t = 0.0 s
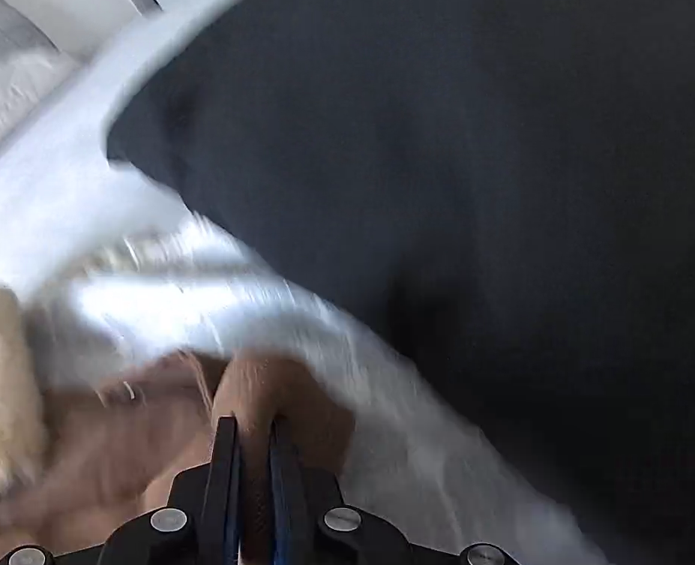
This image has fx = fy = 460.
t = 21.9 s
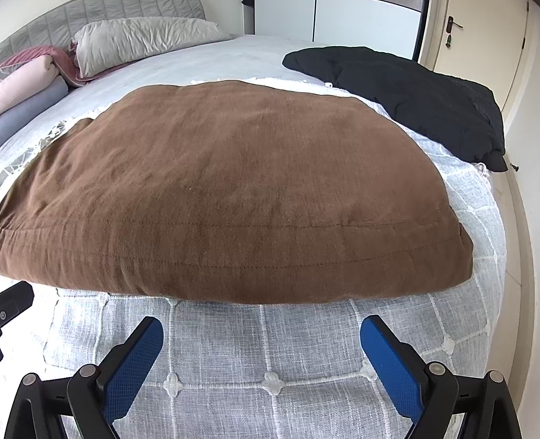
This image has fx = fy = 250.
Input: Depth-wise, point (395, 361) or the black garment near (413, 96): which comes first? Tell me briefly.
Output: Point (395, 361) is nearer the lens.
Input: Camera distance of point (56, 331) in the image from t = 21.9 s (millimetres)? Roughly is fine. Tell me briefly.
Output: Maybe 151 mm.
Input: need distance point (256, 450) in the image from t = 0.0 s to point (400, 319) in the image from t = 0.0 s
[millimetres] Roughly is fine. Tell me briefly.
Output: The distance is about 82 mm.
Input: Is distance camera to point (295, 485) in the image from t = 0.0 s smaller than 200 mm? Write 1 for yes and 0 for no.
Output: 1
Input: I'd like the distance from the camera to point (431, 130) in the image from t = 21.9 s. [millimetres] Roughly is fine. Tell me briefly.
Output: It's 381 mm away.
